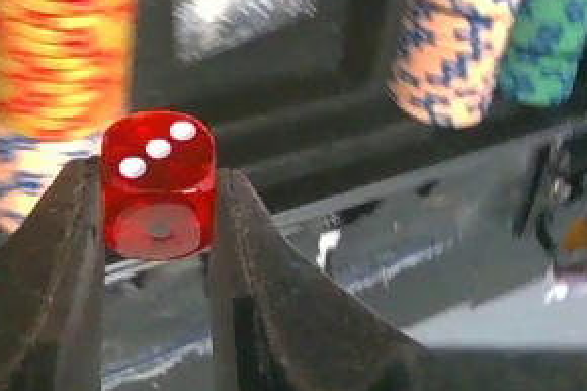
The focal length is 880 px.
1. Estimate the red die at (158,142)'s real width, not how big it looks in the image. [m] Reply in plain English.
Close to 0.017 metres.
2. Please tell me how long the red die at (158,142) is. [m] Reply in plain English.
Roughly 0.024 metres.
